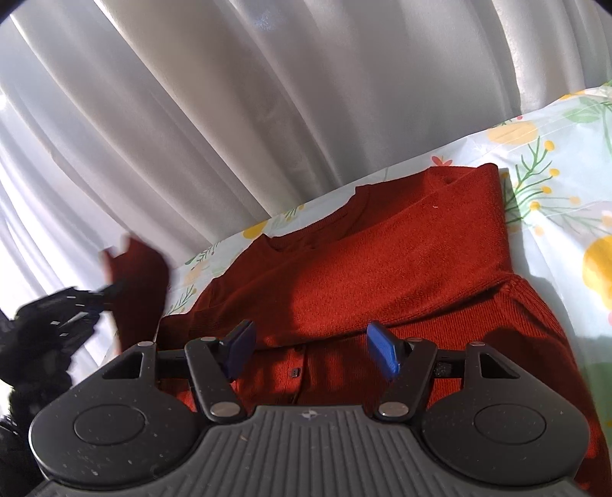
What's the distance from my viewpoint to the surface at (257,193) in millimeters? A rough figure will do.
458
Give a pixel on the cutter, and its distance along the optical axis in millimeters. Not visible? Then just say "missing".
missing
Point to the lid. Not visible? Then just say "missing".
missing
